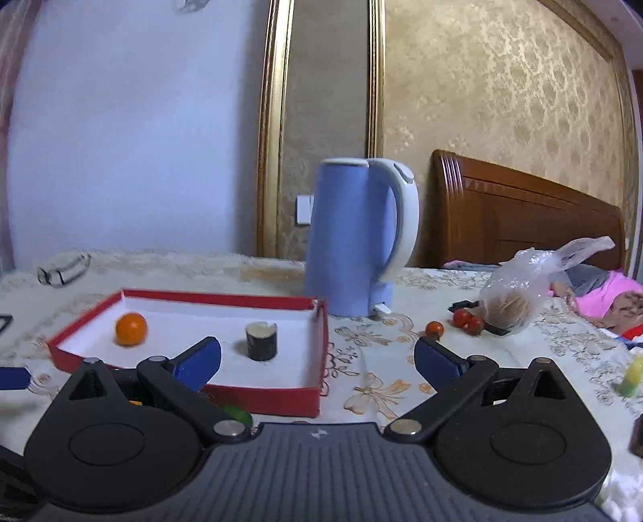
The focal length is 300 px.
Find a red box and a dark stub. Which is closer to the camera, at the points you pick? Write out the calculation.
Red box: at (281, 396), depth ≈ 22.6 cm
Dark stub: at (261, 340), depth ≈ 30.5 cm
Depths: 22.6 < 30.5
Closer: red box
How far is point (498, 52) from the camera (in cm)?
94.9
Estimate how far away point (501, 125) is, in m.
1.046
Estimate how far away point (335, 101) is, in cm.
88.8
